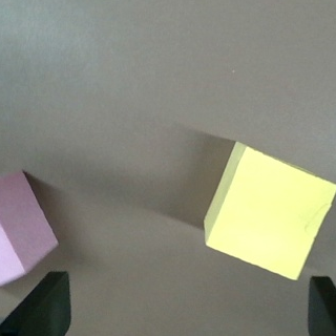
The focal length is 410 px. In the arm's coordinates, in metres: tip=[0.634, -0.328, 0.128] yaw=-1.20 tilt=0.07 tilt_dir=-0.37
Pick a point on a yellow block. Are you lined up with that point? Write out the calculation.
Yellow block: at (271, 211)
Going straight down, the gripper lands at: (192, 221)
Offset right in the image ≈ 0.047 m
Offset up in the image ≈ 0.019 m
Image right, in the arm's axes = (cos(yaw), sin(yaw)) = (cos(-1.20), sin(-1.20)) = (0.362, -0.932)
Image up, in the arm's axes = (-sin(yaw), cos(yaw)) = (0.932, 0.362)
Move = offset right × image right + offset up × image up = 0.047 × (0.362, -0.932) + 0.019 × (0.932, 0.362) = (0.035, -0.037) m
Target = tip + move = (0.634, -0.328) + (0.035, -0.037) = (0.669, -0.365) m
Distance to move = √(0.035² + (-0.037)²) = 0.051 m
Lined up (within 0.02 m)? 0.051 ≥ 0.02, so no
